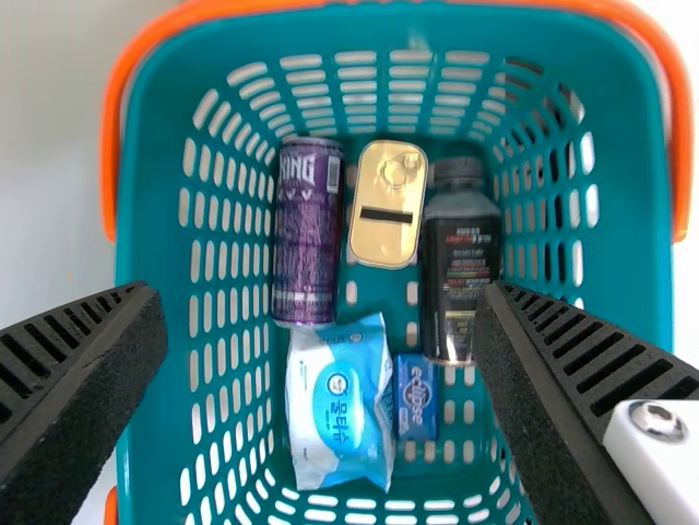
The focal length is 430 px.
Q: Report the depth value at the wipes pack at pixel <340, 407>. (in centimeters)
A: 35.2 centimeters
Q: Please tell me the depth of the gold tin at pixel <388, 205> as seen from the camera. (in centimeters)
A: 34.9 centimeters
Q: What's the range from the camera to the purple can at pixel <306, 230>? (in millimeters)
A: 345 millimeters
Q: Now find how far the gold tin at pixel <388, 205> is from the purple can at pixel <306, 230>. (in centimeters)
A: 7.0 centimeters
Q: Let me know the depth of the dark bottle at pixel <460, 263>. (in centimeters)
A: 32.7 centimeters
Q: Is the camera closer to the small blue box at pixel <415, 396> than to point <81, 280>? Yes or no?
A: no
